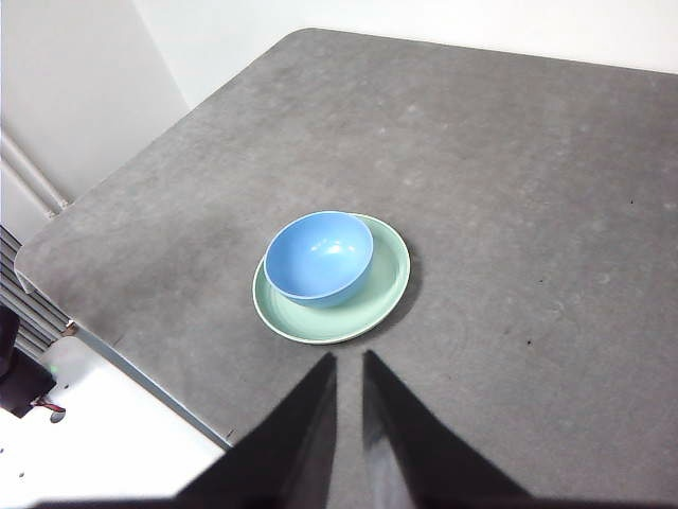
If you measured from the camera, how much farther would the plate near (371, 298) be than pixel (303, 473)? Tell me briefly.

The front-to-back separation from pixel (303, 473) back to the plate near (371, 298) is 48.8 cm.

Need to know if pixel (650, 481) is further from the camera than pixel (234, 57).

no

What's the camera-distance offset of pixel (36, 251) beyond pixel (660, 226)? Tell me briefly.

Relative to the camera, pixel (36, 251) is deeper than pixel (660, 226) by 21.5 cm.

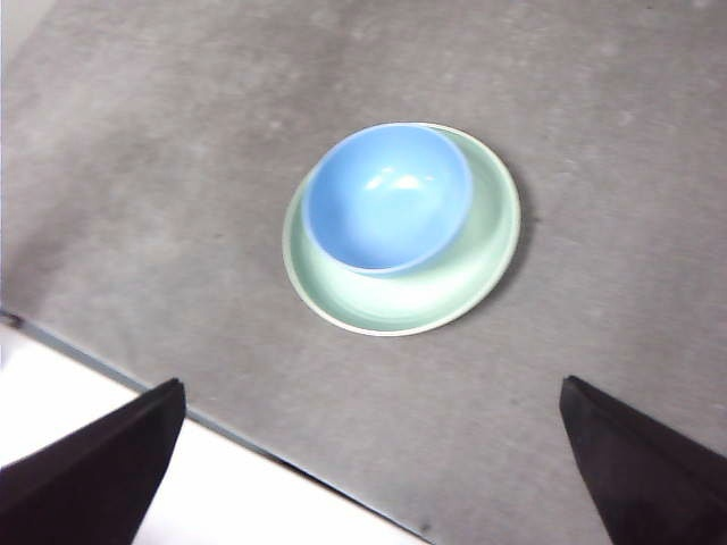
If you measured from the camera, how much farther would the bowl near (387, 199) be than pixel (31, 485)? Tell me briefly.

The front-to-back separation from pixel (31, 485) back to the bowl near (387, 199) is 38.5 cm.

Need to know if pixel (590, 332) is further from the camera than pixel (249, 374).

no

What's the camera-distance offset of pixel (703, 228) beyond pixel (612, 528)? Tell me briefly.

Relative to the camera, pixel (703, 228) is deeper than pixel (612, 528) by 27.6 cm.

